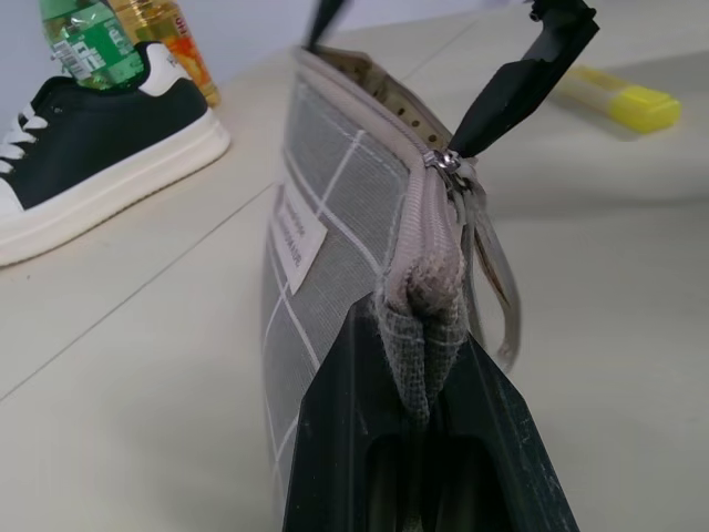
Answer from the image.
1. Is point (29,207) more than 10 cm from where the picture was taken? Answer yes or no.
Yes.
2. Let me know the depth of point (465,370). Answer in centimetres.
6.5
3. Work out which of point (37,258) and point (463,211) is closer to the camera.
point (463,211)
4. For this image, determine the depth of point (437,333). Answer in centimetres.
6.4
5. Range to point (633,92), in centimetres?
27.7
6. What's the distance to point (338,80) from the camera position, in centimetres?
14.2
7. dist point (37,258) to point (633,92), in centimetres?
45.9
